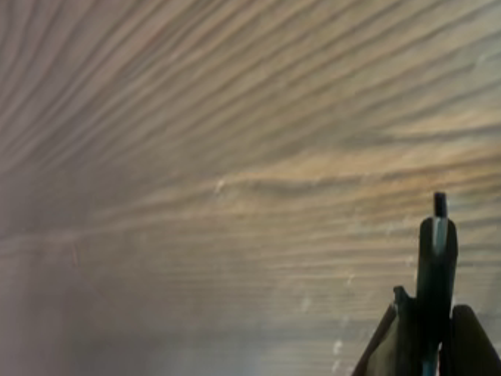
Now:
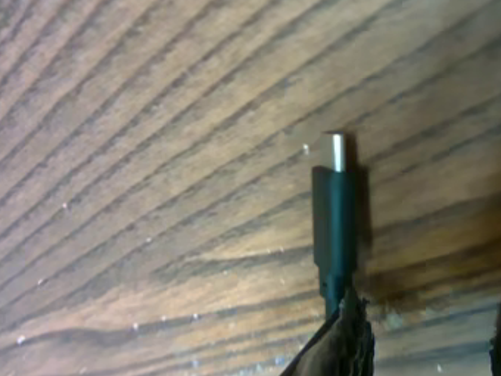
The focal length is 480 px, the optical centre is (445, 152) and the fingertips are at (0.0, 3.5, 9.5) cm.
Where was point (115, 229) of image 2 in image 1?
[318, 108]
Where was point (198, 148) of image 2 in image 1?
[398, 53]
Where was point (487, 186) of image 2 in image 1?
out of view
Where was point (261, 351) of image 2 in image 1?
[411, 205]
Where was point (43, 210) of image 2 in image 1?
[264, 89]
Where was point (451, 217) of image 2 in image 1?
out of view
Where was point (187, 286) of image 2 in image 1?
[364, 153]
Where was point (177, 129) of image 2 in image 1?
[387, 37]
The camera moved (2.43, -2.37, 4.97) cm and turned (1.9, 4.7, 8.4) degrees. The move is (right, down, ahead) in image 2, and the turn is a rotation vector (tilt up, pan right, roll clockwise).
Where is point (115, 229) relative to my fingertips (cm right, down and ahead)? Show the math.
In image 1: (318, 108)
Lens distortion: small
With the camera's turn undone = (318, 108) rotated by (-1.9, -4.7, -8.4) degrees = (271, 145)
Disparity in x = 271 - 115 = 156 px
Pixels from centre = 271 - 445 = -174 px
Depth = (focal length × move right - pixels from centre × move ahead) / disparity = (480 × 2.43 - (-174) × 4.97) / 156 = (1166.4 - (-864.78)) / 156 = 2031.18 / 156 = 13.0 cm
Right of the camera = (x - centre x) × depth / focal length = (115 - 445) × 13.0 / 480 = -8.9 cm
Down from the camera = (y - centre y) × depth / focal length = (229 - 152) × 13.0 / 480 = 2.1 cm
Offset = (right, down, depth) - fingertips = (-8.9, 2.1, 13.0) - (0.0, 3.5, 9.5) = (-8.9, -1.4, 3.5) cm
Between the fingers? no
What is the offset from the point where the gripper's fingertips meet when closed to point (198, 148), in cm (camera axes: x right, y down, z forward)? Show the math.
In image 1: (398, 53)
Lens distortion: small
With the camera's turn undone = (398, 53) rotated by (-1.9, -4.7, -8.4) degrees = (345, 79)
Disparity in x = 345 - 198 = 147 px
Pixels from centre = 345 - 445 = -100 px
Depth = (focal length × move right - pixels from centre × move ahead) / disparity = (480 × 2.43 - (-100) × 4.97) / 147 = (1166.4 - (-497)) / 147 = 1663.4 / 147 = 11.3 cm
Right of the camera = (x - centre x) × depth / focal length = (198 - 445) × 11.3 / 480 = -5.8 cm
Down from the camera = (y - centre y) × depth / focal length = (148 - 152) × 11.3 / 480 = -0.1 cm
Offset = (right, down, depth) - fingertips = (-5.8, -0.1, 11.3) - (0.0, 3.5, 9.5) = (-5.8, -3.6, 1.8) cm
Between the fingers? no
